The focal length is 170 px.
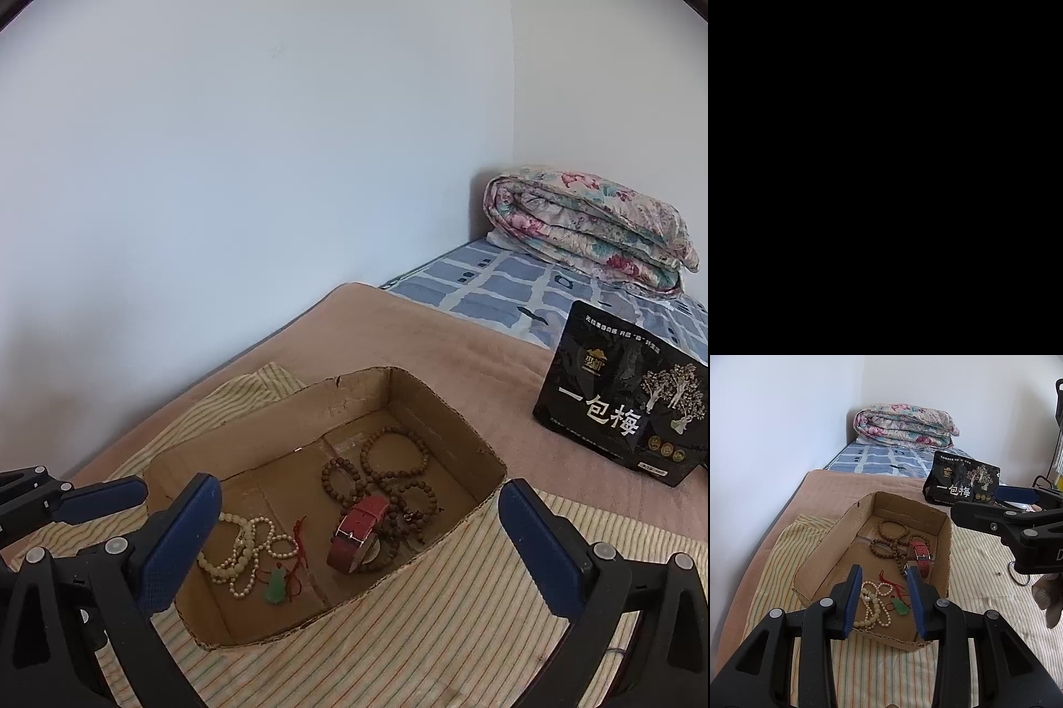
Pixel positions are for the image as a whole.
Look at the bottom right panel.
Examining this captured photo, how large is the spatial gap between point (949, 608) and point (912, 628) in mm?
160

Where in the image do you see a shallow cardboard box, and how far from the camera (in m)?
(825, 557), 0.236 m

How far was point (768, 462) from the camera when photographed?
29.1cm

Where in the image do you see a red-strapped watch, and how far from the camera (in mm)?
(920,555), 237 mm

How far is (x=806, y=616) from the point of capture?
2.57 inches

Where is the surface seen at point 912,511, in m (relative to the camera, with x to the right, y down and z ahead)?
(0.055, -0.041, 0.353)

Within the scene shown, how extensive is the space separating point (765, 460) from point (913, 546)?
1.159ft

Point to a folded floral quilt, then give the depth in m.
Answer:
(905,426), 0.994 m

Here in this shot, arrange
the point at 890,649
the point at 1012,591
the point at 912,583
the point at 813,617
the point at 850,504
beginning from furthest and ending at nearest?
1. the point at 850,504
2. the point at 1012,591
3. the point at 890,649
4. the point at 912,583
5. the point at 813,617

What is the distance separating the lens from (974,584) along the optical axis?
0.888ft

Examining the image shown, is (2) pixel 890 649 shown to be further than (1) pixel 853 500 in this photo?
No

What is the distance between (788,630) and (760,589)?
0.219 meters

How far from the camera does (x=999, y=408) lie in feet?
3.775

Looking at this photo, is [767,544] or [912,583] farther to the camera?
[767,544]

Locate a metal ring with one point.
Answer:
(1019, 576)

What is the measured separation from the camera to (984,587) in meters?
0.265

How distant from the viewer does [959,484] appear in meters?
0.446

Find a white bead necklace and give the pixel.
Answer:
(873, 608)

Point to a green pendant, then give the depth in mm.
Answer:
[901, 606], 222 mm

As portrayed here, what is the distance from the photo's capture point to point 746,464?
0.222m

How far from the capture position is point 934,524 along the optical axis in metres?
0.345

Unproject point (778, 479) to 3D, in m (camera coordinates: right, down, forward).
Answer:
(-0.270, -0.128, 0.349)

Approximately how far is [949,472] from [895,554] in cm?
29.6
